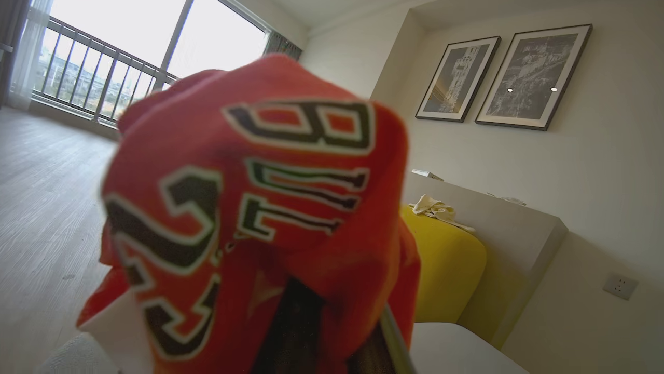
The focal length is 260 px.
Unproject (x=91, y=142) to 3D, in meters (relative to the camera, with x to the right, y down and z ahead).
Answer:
(-2.142, -0.398, 2.231)

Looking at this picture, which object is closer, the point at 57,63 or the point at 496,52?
the point at 496,52

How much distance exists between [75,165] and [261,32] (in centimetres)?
257.4

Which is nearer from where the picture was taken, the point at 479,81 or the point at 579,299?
the point at 579,299

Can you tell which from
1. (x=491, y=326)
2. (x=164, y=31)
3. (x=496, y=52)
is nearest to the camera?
(x=491, y=326)

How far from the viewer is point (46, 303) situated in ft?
2.21

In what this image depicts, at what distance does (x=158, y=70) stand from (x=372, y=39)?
2351 millimetres

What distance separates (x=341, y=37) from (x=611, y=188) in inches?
102.87

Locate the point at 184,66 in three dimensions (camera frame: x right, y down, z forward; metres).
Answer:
(-1.708, -1.399, 2.954)

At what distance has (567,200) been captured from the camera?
46.10 inches

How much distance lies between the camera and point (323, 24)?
10.167 ft

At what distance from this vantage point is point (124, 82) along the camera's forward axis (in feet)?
8.86

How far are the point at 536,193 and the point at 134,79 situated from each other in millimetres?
3702

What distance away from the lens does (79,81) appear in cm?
249.3

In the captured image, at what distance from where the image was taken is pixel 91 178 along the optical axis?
154.3cm

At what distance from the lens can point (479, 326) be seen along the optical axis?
3.376ft

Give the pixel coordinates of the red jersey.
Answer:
(249, 208)

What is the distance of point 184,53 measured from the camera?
9.575ft
